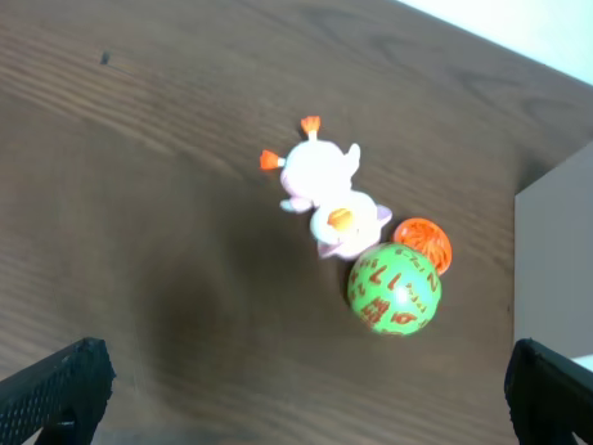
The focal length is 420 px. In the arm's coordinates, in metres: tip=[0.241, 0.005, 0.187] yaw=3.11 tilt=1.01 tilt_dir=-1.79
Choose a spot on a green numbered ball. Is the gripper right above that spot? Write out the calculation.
Green numbered ball: pixel (394, 284)
Where the gripper would land: (205, 421)
Error right in the picture ≈ 0.106 m
Error up in the picture ≈ 0.080 m
Picture right, in the arm's axes = (cos(yaw), sin(yaw)) = (cos(3.11), sin(3.11)) = (-1.000, 0.032)
Picture up, in the arm's axes = (-sin(yaw), cos(yaw)) = (-0.032, -1.000)
Move = error right · picture right + error up · picture up = 0.106 · (-1.000, 0.032) + 0.080 · (-0.032, -1.000) = (-0.109, -0.077) m
Goal = tip + move = (0.241, 0.005) + (-0.109, -0.077) = (0.132, -0.072) m
Length of the move = √((-0.109)² + (-0.077)²) = 0.133 m
Lined up (within 0.02 m)? 0.133 ≥ 0.02, so no
